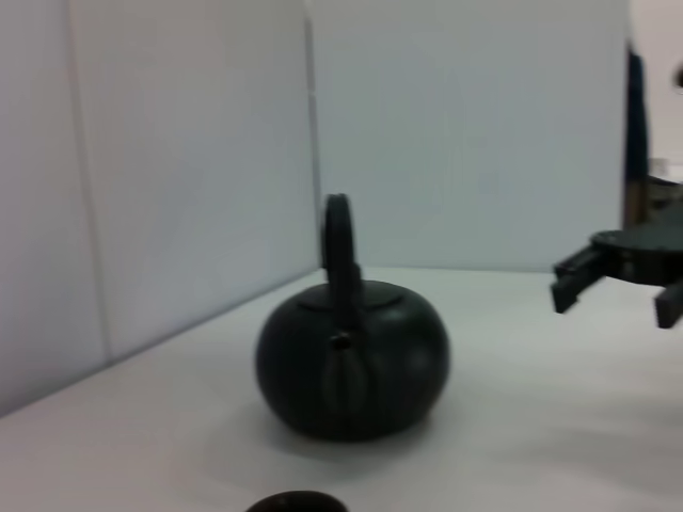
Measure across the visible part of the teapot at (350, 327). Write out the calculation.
Actual size ≈ 11.6 cm
Opposite edges: (291, 298), (448, 376)
Apparent size = √((448 - 291)² + (376 - 298)²) = 175 px
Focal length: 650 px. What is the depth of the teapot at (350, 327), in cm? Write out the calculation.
Distance from the camera = focal length · actual size / apparent size = 650 · 11.6 / 175 = 43.1 cm
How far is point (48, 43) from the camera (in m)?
0.529
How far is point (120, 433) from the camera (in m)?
0.476
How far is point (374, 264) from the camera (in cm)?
95.5
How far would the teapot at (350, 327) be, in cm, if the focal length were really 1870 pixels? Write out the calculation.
Distance from the camera = focal length · actual size / apparent size = 1870 · 11.6 / 175 = 124.0 cm
